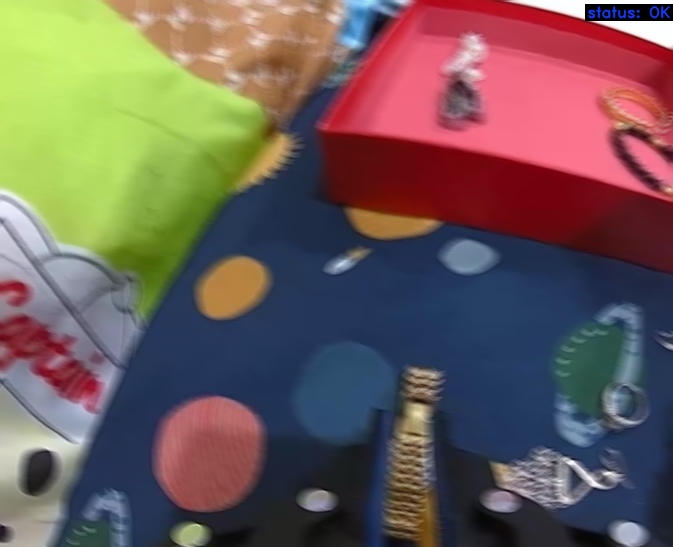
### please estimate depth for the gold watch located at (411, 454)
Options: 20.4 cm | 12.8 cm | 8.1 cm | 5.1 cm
12.8 cm

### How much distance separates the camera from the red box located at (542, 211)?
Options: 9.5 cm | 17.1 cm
17.1 cm

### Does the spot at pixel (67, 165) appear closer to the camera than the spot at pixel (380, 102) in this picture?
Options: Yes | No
Yes

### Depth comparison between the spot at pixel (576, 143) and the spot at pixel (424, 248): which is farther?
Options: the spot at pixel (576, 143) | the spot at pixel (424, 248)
the spot at pixel (576, 143)

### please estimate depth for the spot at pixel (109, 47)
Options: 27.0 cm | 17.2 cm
17.2 cm

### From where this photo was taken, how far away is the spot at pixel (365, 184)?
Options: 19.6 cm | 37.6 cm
19.6 cm

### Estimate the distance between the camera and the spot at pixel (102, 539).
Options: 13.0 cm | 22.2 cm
13.0 cm

